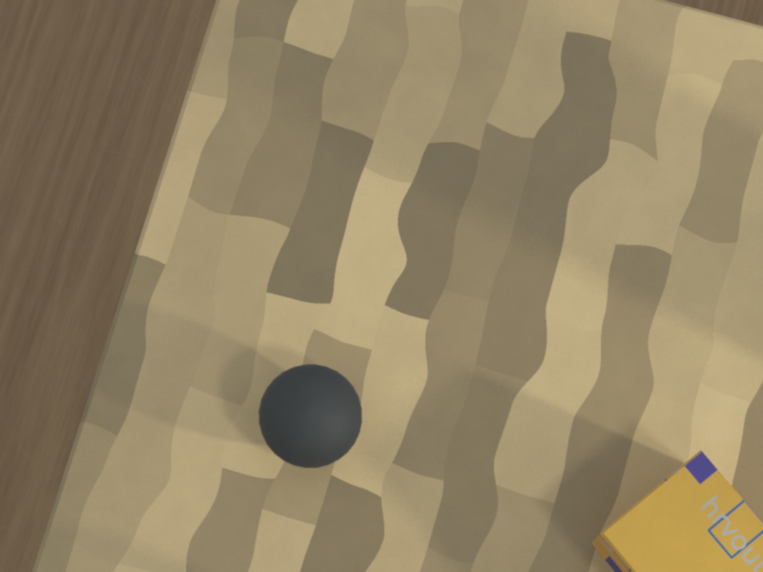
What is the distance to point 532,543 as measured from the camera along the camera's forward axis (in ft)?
2.666

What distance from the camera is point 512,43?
0.859m

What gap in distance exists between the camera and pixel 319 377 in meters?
0.792

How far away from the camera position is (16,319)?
1612 mm

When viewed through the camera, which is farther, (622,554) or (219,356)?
(219,356)

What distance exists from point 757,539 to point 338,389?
0.166 metres

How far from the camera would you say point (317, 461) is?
0.794 m

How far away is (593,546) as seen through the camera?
31.98 inches

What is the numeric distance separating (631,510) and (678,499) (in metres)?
0.018

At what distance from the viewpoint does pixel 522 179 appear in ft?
2.775

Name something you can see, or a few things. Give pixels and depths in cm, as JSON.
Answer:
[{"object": "ball", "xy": [310, 416], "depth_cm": 78.4}]

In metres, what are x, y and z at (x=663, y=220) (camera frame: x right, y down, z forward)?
(0.113, -0.026, 0.842)

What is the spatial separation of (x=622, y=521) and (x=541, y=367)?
0.263ft

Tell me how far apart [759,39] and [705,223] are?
0.082m

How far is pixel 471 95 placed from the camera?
0.854 m

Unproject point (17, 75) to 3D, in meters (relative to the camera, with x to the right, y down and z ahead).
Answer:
(-0.287, -0.166, 1.657)

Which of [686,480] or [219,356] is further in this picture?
[219,356]

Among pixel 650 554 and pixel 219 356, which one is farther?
pixel 219 356
